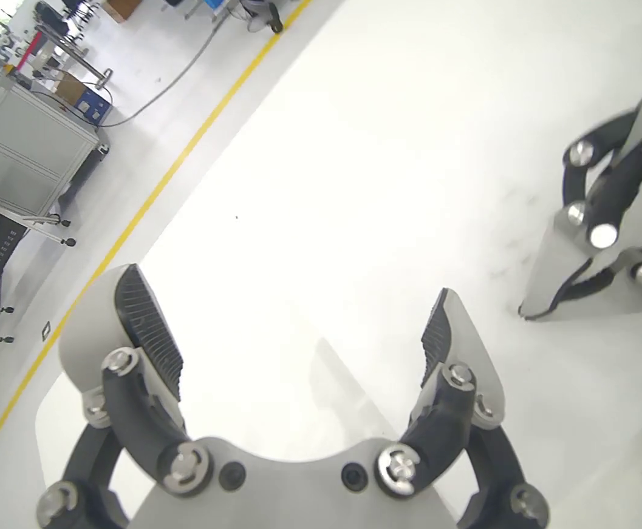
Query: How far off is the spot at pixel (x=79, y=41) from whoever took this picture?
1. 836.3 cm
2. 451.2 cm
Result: 2.
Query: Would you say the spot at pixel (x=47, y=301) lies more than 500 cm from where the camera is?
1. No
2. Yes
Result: 1.
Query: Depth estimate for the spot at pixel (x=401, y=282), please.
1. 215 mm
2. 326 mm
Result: 1.
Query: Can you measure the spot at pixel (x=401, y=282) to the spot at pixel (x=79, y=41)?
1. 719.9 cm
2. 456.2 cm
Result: 1.
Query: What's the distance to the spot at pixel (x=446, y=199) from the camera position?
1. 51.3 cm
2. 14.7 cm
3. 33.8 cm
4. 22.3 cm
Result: 4.
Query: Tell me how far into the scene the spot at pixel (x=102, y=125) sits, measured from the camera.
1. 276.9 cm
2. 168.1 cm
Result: 1.
